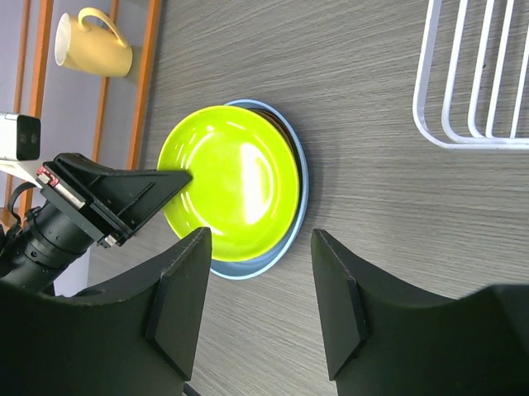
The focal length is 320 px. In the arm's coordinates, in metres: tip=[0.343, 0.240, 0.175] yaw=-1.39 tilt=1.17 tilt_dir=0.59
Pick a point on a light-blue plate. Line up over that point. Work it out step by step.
Light-blue plate: pixel (243, 270)
Going straight down, the gripper lands at: (394, 238)
Gap right in the picture: about -0.153 m
Gap up in the picture: about -0.033 m
Picture right, in the arm's axes = (cos(yaw), sin(yaw)) = (cos(-1.39), sin(-1.39)) = (0.180, -0.984)
Picture up, in the arm's axes = (-sin(yaw), cos(yaw)) = (0.984, 0.180)
Move = gap right * picture right + gap up * picture up = -0.153 * (0.180, -0.984) + (-0.033) * (0.984, 0.180) = (-0.060, 0.145) m
Goal = tip + move = (0.343, 0.240) + (-0.060, 0.145) = (0.283, 0.385) m
Length of the move = sqrt((-0.060)^2 + 0.145^2) = 0.157 m
Lined up before moving (within 0.02 m)? 0.157 >= 0.02, so no
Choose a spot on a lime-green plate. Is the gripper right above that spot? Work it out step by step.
Lime-green plate: pixel (241, 194)
Going straight down, the gripper lands at: (394, 238)
Gap right in the picture: about -0.138 m
Gap up in the picture: about 0.046 m
Picture right, in the arm's axes = (cos(yaw), sin(yaw)) = (cos(-1.39), sin(-1.39)) = (0.180, -0.984)
Picture up, in the arm's axes = (-sin(yaw), cos(yaw)) = (0.984, 0.180)
Move = gap right * picture right + gap up * picture up = -0.138 * (0.180, -0.984) + 0.046 * (0.984, 0.180) = (0.020, 0.144) m
Goal = tip + move = (0.343, 0.240) + (0.020, 0.144) = (0.363, 0.384) m
Length of the move = sqrt(0.020^2 + 0.144^2) = 0.145 m
Lined up (within 0.02 m)? 0.145 >= 0.02, so no
